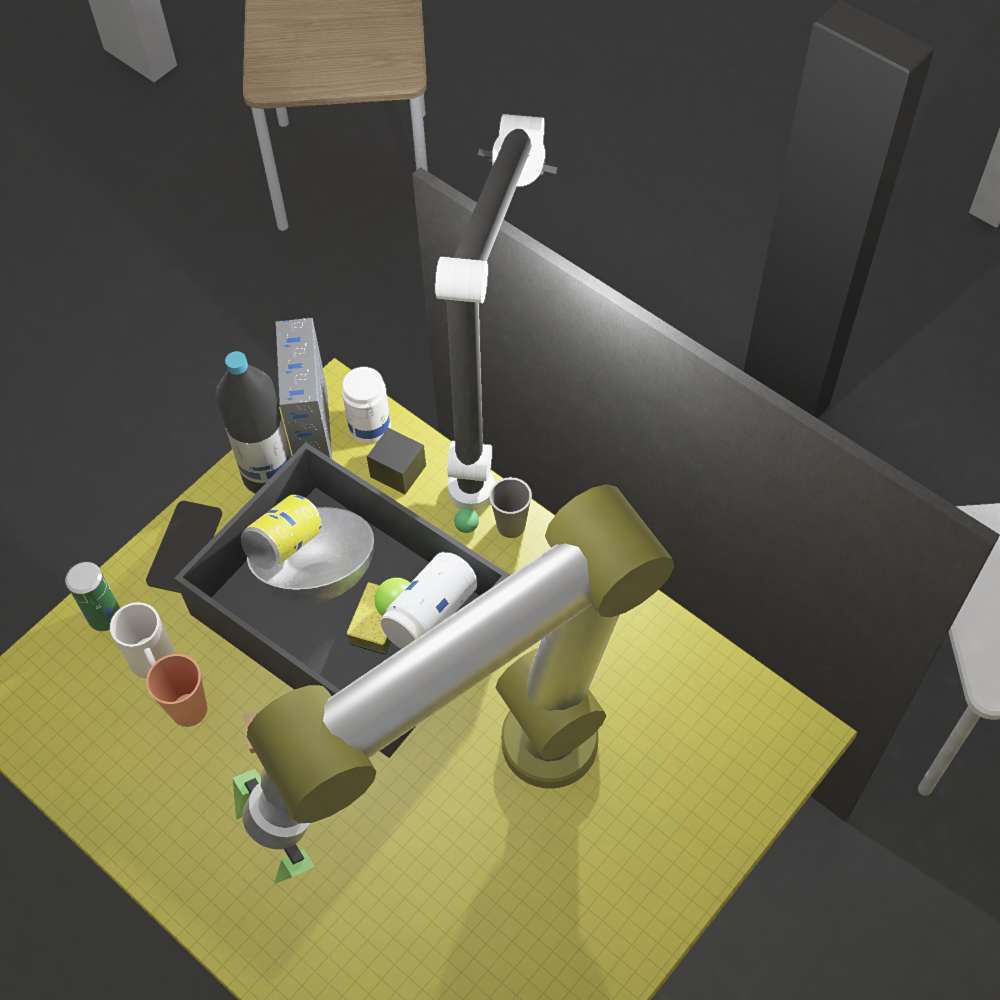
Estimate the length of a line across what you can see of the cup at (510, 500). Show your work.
Real size: about 9.5 cm
Edges: (510, 478), (510, 537)
Size in pixels = 537 - 478 = 59 px
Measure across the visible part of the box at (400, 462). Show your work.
Real size: about 8.8 cm
Edges: (373, 448), (420, 473)
Size in pixels = sqrt((420 - 373)^2 + (473 - 448)^2) = 53 px
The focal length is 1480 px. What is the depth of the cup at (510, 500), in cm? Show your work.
Distance = focal length * real size / size in pixels = 1480 * 9.5 / 59 = 238.3 cm
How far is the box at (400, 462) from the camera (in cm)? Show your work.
Distance = focal length * real size / size in pixels = 1480 * 8.8 / 53 = 245.7 cm
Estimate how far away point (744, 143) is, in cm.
404.1
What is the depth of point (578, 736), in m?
2.04
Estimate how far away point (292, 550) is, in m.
2.23
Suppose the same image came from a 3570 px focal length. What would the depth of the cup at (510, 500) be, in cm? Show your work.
Distance = focal length * real size / size in pixels = 3570 * 9.5 / 59 = 574.8 cm
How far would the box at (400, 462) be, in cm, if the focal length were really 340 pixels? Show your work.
Distance = focal length * real size / size in pixels = 340 * 8.8 / 53 = 56.5 cm
